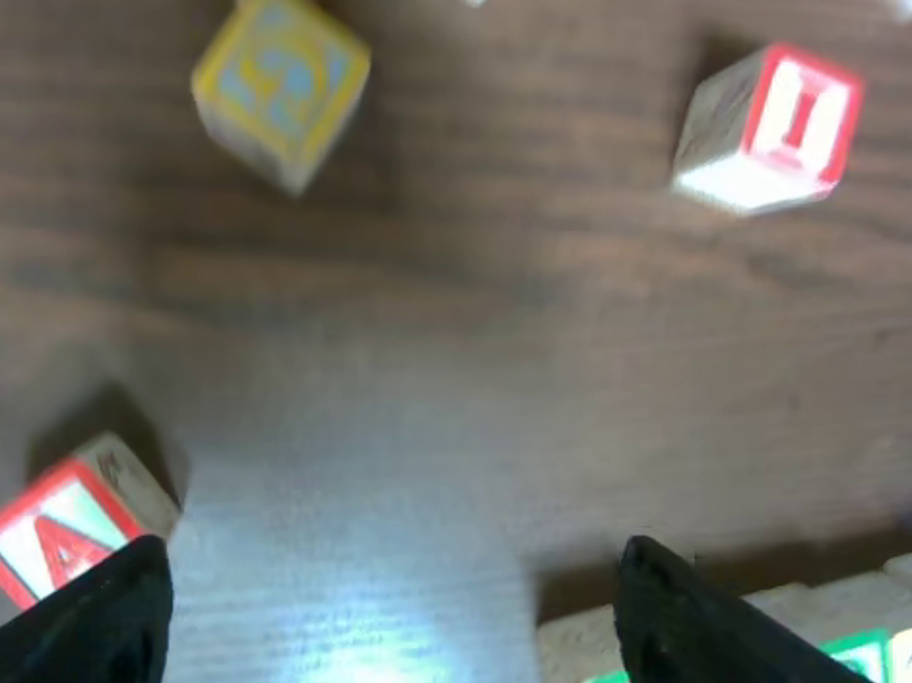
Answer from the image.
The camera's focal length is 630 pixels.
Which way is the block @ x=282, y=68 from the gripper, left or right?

left

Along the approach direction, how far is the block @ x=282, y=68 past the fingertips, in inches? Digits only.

3

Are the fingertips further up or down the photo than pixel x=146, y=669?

up

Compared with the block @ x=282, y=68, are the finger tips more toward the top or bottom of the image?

bottom

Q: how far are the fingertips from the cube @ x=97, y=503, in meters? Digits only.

0.07

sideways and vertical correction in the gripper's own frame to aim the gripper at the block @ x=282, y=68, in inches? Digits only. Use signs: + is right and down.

-1, -3

